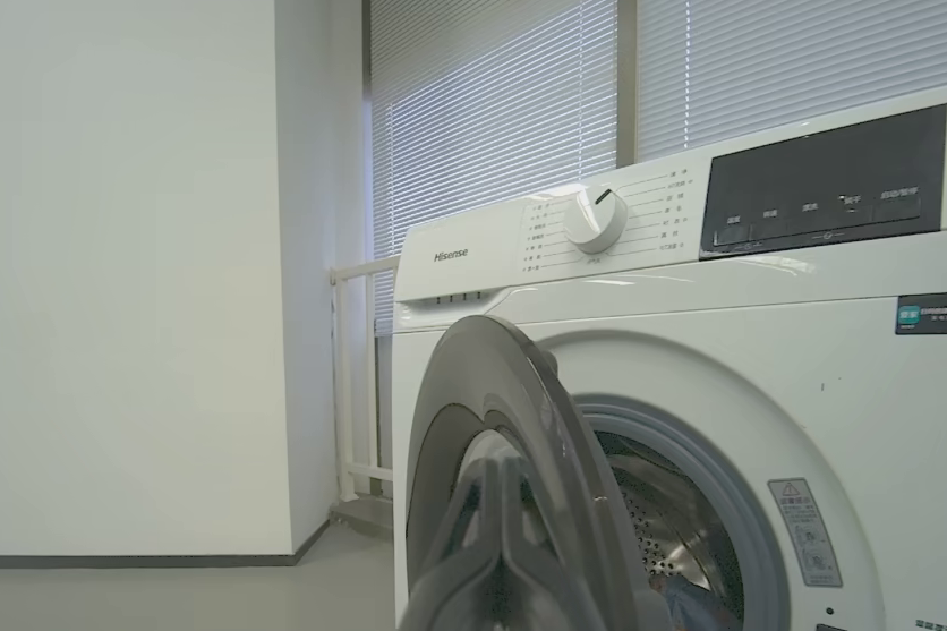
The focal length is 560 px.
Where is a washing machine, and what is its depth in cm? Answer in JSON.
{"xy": [762, 291], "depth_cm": 35.7}
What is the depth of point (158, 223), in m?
1.405
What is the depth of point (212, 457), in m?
1.482
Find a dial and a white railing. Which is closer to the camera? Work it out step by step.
Dial: at (597, 212), depth ≈ 41.8 cm
White railing: at (350, 472), depth ≈ 196.7 cm
Comparison: 41.8 < 196.7
Answer: dial
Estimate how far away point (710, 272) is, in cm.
37.7
